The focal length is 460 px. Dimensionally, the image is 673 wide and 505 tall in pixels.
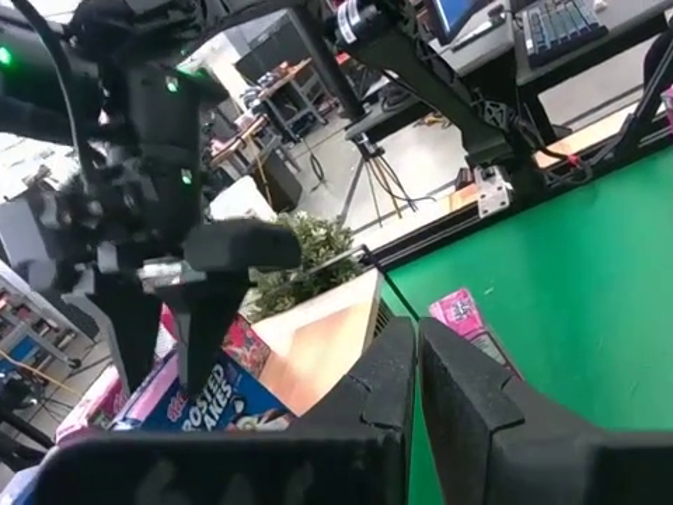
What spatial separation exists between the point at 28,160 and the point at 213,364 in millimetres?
5011

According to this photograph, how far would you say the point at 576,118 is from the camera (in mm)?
2406

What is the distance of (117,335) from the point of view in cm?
30.0

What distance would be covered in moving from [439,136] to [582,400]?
3262 millimetres

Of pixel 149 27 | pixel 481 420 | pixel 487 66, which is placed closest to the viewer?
pixel 481 420

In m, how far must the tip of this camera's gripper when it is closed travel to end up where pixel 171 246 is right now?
0.207

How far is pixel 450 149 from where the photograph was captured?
311.8 centimetres

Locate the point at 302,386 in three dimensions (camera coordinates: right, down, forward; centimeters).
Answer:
(-3.0, 12.2, 41.6)

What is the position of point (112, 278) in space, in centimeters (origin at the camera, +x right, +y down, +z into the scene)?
(-14.3, 1.7, 30.3)

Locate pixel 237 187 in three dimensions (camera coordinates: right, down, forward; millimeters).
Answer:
(-815, -543, 3879)

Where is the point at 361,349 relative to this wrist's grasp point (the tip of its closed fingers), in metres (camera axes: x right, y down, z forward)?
(0.003, 0.066, 0.294)

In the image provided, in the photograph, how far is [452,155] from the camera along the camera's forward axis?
10.018 feet

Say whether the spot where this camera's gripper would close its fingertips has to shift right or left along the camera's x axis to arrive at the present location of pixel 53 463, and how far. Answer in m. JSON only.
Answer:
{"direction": "left", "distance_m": 0.041}

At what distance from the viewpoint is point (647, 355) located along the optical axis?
38.3 centimetres

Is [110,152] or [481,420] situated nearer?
[481,420]

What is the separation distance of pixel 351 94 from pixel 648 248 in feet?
2.784

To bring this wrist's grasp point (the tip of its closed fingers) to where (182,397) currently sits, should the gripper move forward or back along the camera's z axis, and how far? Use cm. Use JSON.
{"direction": "forward", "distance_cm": 16.6}

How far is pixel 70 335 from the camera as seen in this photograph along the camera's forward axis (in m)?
4.317

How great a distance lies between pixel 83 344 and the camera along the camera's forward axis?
436.5cm

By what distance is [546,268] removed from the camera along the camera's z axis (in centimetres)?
54.9

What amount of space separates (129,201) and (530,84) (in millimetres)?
929

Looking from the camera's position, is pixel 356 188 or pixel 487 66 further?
pixel 356 188

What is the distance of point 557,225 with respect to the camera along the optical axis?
0.600 meters

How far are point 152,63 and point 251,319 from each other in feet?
1.159

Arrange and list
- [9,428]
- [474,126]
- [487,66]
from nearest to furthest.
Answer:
[474,126] < [487,66] < [9,428]

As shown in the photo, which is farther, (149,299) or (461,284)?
(461,284)

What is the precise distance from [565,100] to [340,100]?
6.854 feet
